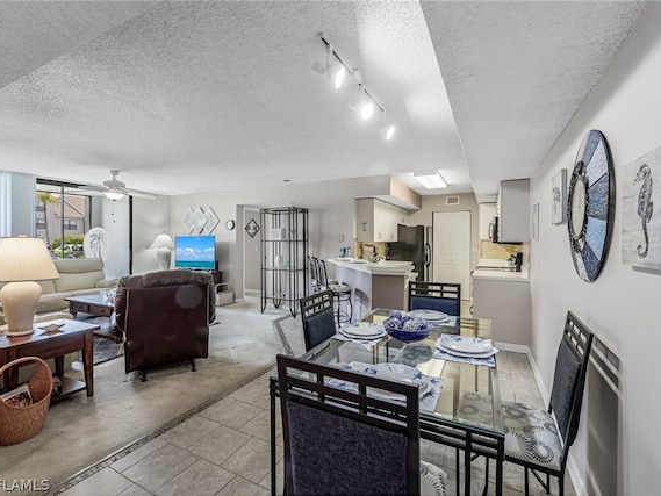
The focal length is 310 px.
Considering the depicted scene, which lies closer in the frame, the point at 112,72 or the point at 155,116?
the point at 112,72

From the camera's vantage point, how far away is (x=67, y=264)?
5861 millimetres

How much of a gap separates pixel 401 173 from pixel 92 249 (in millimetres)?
6840

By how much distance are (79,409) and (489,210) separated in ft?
22.5

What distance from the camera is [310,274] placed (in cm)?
563

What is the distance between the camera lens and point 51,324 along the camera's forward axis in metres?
2.81

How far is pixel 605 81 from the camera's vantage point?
1.39 meters

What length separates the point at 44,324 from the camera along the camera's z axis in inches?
111

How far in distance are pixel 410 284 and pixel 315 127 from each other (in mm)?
1809

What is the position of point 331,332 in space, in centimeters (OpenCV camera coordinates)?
(2, 68, 251)

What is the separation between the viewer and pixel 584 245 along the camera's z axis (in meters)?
1.60

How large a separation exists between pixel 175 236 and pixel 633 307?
829cm

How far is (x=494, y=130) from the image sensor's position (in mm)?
2200

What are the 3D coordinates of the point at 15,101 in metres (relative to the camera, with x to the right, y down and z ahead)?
(-2.58, -1.20, 2.66)

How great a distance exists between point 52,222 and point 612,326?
8.66 meters

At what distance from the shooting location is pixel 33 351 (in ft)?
7.96

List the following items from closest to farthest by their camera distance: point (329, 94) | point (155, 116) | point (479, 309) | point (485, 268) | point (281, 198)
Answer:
point (329, 94)
point (155, 116)
point (479, 309)
point (485, 268)
point (281, 198)

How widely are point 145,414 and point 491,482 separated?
2.48 m

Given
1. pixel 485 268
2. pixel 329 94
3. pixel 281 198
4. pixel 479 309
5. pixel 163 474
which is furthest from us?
pixel 281 198

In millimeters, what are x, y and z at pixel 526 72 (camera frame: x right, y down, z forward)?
(909, -810, 1420)

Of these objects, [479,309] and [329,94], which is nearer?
[329,94]

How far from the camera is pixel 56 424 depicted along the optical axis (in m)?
2.36

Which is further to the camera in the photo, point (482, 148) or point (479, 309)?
point (479, 309)
